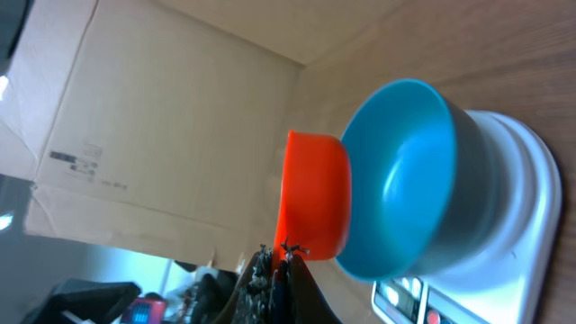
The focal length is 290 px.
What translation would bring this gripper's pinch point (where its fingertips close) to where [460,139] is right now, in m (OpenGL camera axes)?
(0.108, 0.048, -0.085)

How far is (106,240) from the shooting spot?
37.37 inches

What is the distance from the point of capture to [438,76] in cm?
34.8

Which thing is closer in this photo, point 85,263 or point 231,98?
point 231,98

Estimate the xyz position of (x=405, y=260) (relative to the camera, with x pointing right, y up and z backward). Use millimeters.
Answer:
(106, -88, -257)

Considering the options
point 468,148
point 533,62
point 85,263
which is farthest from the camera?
point 85,263

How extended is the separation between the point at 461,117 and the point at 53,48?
1092 mm

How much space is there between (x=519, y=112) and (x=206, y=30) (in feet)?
2.97

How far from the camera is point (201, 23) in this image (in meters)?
0.93

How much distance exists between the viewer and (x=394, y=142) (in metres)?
0.30

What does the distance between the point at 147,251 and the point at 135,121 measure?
0.44m

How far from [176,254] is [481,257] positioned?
0.98 meters

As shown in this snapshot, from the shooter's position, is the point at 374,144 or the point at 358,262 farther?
the point at 374,144

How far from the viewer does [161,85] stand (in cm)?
93.1

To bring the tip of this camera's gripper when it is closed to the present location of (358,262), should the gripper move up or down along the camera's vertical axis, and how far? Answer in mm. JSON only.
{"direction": "down", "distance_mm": 56}

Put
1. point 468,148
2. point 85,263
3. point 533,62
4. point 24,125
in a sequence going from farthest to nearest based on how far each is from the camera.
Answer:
point 85,263 > point 24,125 > point 533,62 > point 468,148

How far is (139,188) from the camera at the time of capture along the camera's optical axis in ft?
3.13

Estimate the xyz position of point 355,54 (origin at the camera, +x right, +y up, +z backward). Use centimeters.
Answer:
(14.2, 21.7, -59.6)

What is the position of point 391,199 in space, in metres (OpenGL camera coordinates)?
(0.112, -0.041, -0.310)

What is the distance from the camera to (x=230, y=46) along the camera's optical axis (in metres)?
0.96

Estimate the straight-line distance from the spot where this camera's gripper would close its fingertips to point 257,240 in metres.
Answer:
0.83

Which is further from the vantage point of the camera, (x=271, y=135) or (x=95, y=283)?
(x=271, y=135)

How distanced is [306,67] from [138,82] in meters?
0.53

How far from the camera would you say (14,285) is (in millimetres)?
2294

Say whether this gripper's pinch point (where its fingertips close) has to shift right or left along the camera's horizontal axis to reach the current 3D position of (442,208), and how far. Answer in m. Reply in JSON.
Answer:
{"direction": "right", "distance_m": 0.091}

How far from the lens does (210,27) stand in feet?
3.04

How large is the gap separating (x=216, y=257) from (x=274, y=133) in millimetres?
486
